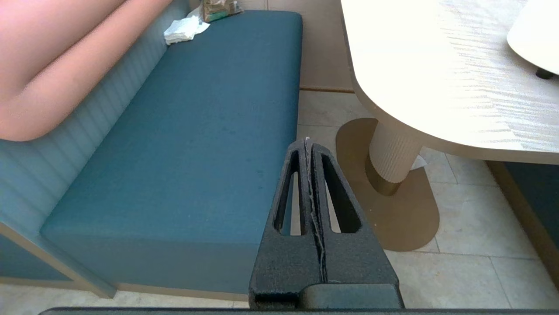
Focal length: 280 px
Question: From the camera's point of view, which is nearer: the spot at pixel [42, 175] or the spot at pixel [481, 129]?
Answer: The spot at pixel [481, 129].

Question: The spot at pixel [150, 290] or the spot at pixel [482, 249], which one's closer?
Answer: Going with the spot at pixel [150, 290].

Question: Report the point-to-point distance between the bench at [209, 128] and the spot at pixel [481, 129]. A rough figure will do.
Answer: Approximately 61cm.

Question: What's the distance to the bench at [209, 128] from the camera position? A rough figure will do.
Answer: Somewhere near 78cm.

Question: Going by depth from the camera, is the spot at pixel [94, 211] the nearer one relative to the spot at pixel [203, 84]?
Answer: Yes.

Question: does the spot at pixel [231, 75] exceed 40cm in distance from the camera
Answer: Yes.

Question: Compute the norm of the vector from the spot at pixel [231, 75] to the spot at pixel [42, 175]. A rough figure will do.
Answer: Close to 59cm.

